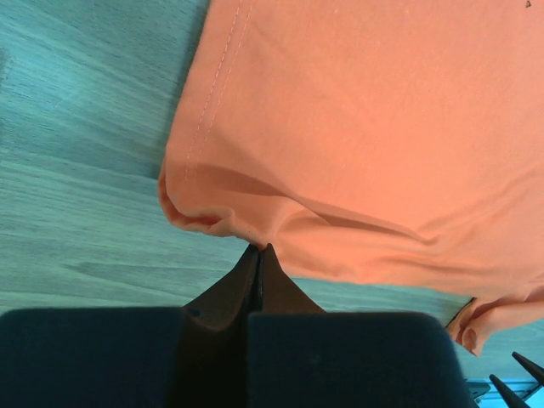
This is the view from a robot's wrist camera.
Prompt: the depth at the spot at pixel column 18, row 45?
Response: The camera is 12.8 centimetres from the spot at pixel column 18, row 45.

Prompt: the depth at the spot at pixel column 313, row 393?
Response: The camera is 2.9 centimetres from the spot at pixel column 313, row 393.

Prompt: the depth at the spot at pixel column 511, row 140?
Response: The camera is 25.1 centimetres from the spot at pixel column 511, row 140.

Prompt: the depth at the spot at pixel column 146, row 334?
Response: The camera is 3.2 centimetres from the spot at pixel column 146, row 334.

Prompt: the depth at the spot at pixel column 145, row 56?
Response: The camera is 14.4 centimetres from the spot at pixel column 145, row 56.

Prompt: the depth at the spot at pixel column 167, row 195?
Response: The camera is 18.2 centimetres from the spot at pixel column 167, row 195.

